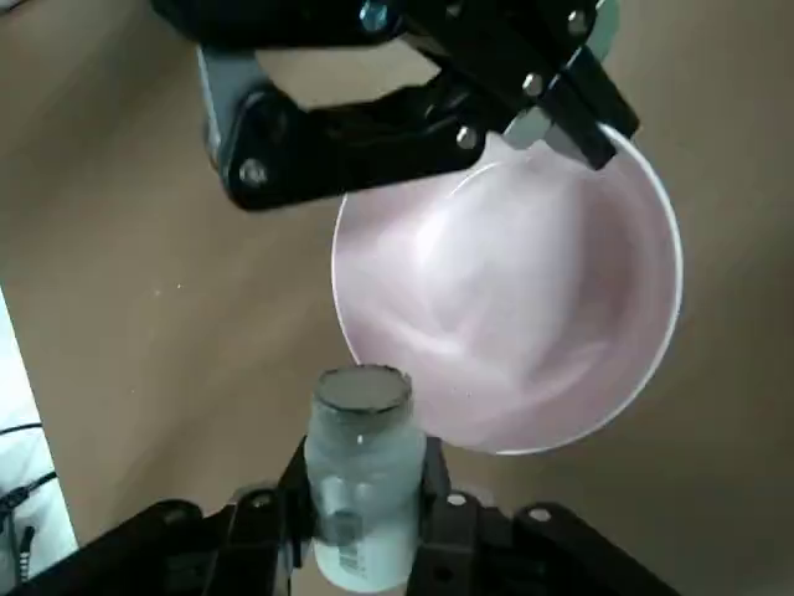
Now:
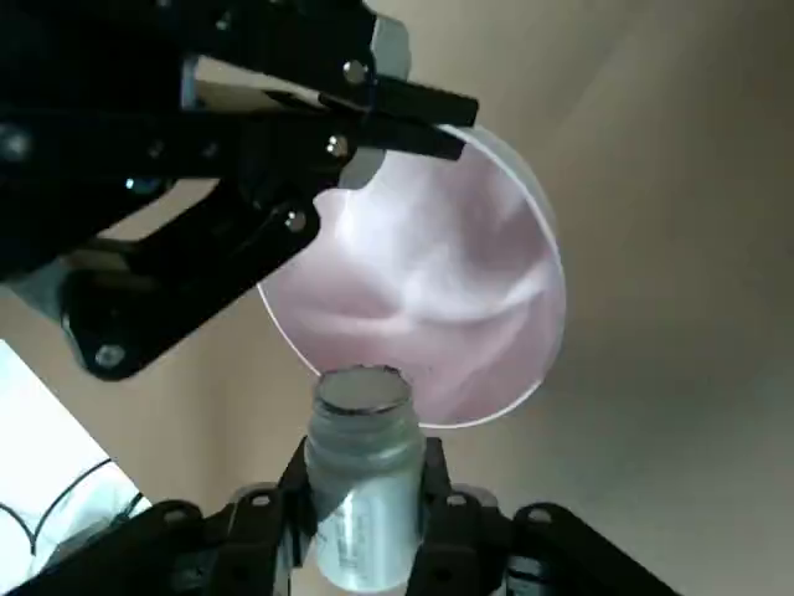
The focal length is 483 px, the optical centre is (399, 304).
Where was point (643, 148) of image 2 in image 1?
[704, 283]
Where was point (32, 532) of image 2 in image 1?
out of view
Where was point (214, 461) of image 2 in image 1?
[153, 461]
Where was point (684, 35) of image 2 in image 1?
[764, 198]
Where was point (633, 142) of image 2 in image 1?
[696, 275]
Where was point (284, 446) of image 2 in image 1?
[238, 468]
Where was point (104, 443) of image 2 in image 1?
[44, 405]
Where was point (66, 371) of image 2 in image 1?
[43, 318]
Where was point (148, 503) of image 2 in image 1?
[57, 487]
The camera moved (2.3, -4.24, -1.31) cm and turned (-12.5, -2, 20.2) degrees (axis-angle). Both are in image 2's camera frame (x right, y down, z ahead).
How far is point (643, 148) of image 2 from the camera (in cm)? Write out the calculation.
In image 1: (704, 283)
Lens distortion: small
With the camera's turn undone = (704, 283) rotated by (12.5, 2, -20.2) degrees = (699, 57)
Shift in y = 57 - 148 = -91 px
Pixels from centre = 57 - 304 = -247 px
Depth = (focal length × move down - pixels from centre × move ahead) / shift = (483 × (-4.24) - (-247) × (-1.31)) / (-91) = (-2047.92 - 323.57) / (-91) = -2371.49 / (-91) = 26.1 cm
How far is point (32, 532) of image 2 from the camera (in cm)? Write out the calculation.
In image 1: out of view, so can't triangulate
Depth ≈ 58.7 cm
